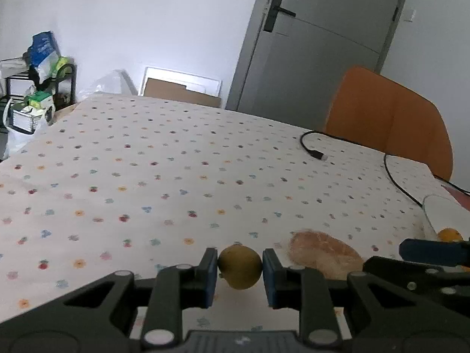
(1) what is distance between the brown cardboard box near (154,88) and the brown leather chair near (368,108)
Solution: Around 47.1 inches.
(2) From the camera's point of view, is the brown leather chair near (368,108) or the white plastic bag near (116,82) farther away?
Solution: The white plastic bag.
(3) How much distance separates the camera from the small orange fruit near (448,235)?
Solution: Around 9.4 inches.
